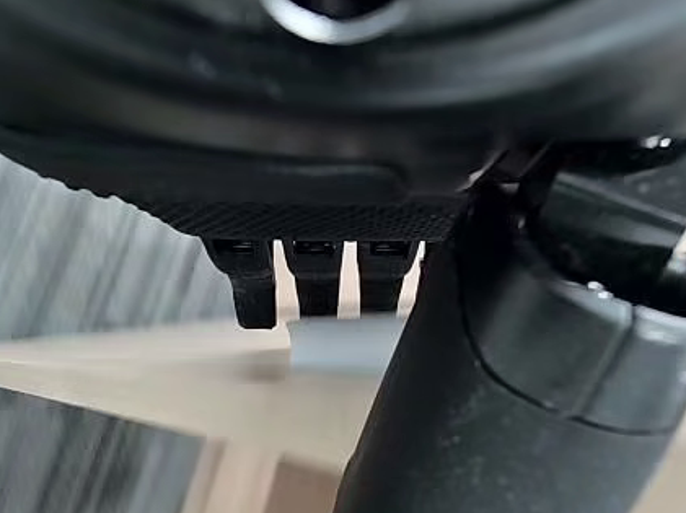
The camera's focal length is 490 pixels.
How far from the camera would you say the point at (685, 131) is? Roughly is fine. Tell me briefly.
The z-distance from the camera to the point at (685, 131) is 2 inches.
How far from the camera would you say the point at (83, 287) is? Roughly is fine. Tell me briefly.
The z-distance from the camera to the point at (83, 287) is 26 inches.
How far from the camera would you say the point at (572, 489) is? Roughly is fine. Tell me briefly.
The z-distance from the camera to the point at (572, 489) is 2 inches.
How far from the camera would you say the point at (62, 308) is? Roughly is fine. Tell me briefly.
The z-distance from the camera to the point at (62, 308) is 25 inches.
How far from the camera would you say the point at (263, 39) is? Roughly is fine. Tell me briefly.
The z-distance from the camera to the point at (263, 39) is 2 inches.
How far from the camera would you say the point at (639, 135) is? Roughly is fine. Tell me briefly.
The z-distance from the camera to the point at (639, 135) is 2 inches.
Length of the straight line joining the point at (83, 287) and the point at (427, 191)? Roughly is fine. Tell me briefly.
The straight-line distance between the point at (83, 287) and the point at (427, 191) is 27 inches.
